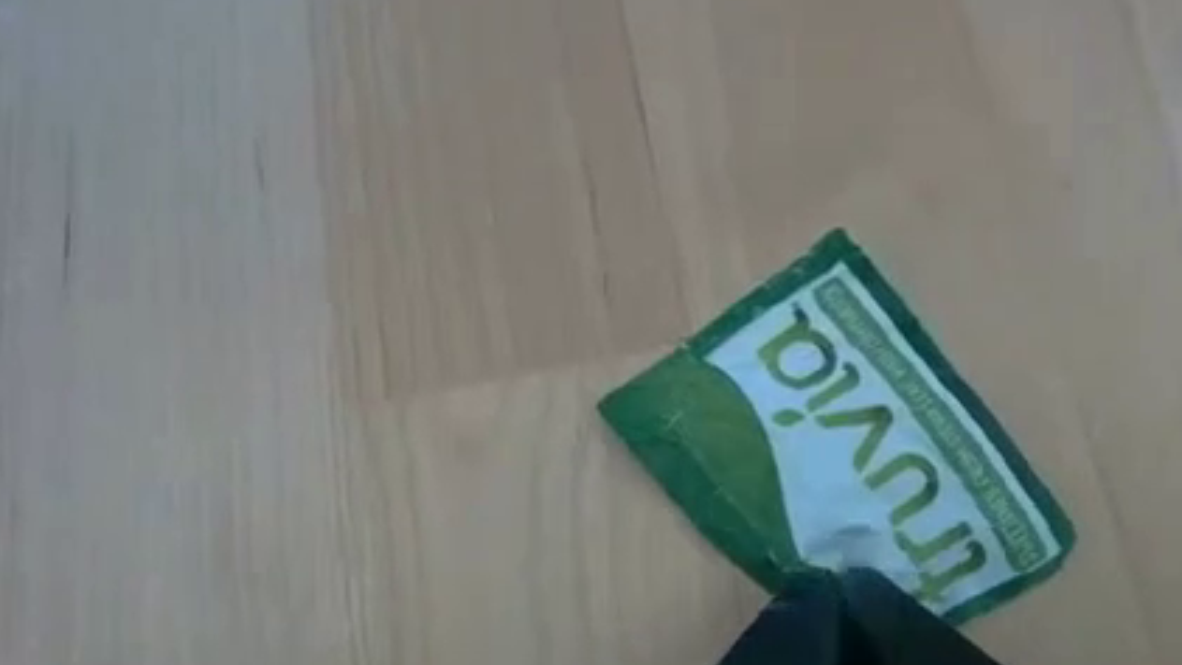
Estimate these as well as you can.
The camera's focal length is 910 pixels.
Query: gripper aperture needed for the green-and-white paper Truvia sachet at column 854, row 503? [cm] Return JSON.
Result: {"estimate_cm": 4.3}
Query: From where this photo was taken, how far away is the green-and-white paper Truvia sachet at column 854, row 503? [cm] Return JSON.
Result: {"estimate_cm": 10.2}
